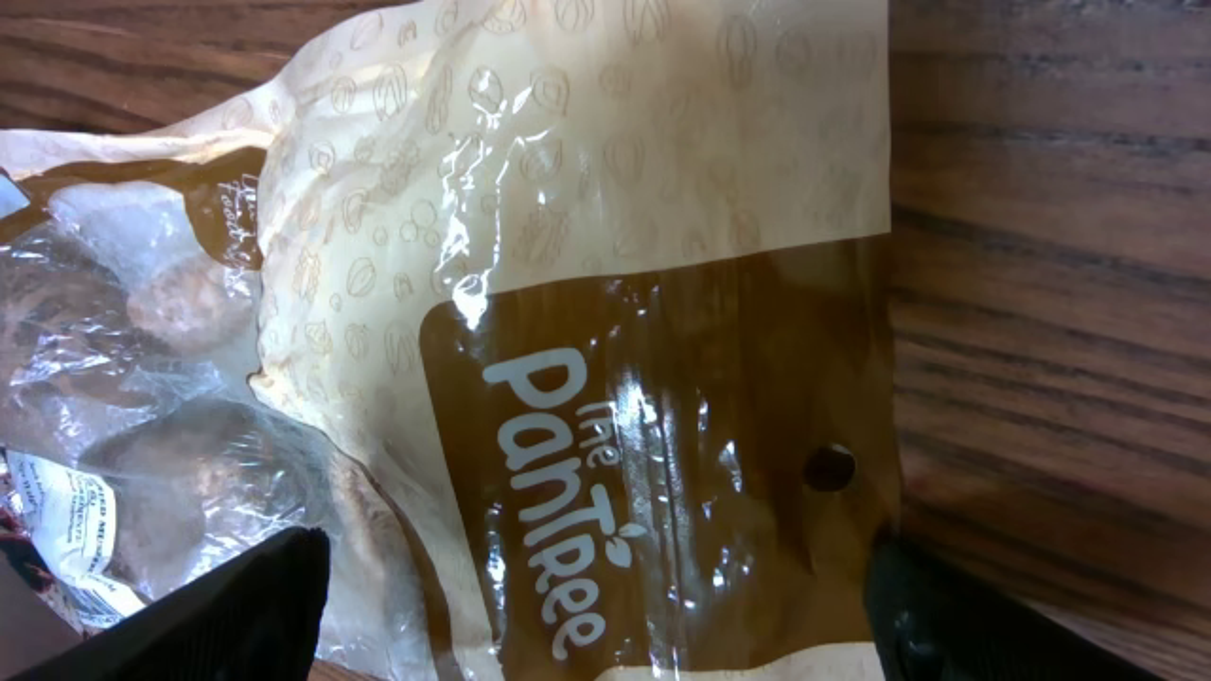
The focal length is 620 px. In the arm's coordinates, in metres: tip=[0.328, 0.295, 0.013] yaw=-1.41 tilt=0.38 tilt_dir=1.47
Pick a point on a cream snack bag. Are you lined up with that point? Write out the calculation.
Cream snack bag: at (574, 220)
Going straight down, the gripper lands at: (598, 563)
Gap right in the picture ≈ -0.003 m
Gap up in the picture ≈ 0.052 m
Picture right, in the arm's axes = (cos(yaw), sin(yaw)) = (cos(-1.41), sin(-1.41)) = (0.160, -0.987)
Picture up, in the arm's axes = (-sin(yaw), cos(yaw)) = (0.987, 0.160)
Move = gap right × picture right + gap up × picture up = -0.003 × (0.160, -0.987) + 0.052 × (0.987, 0.160) = (0.051, 0.011) m
New position = tip + move = (0.328, 0.295) + (0.051, 0.011) = (0.379, 0.306) m
Distance to move = √(0.051² + 0.011²) = 0.052 m
Lined up (within 0.02 m)? 0.052 ≥ 0.02, so no
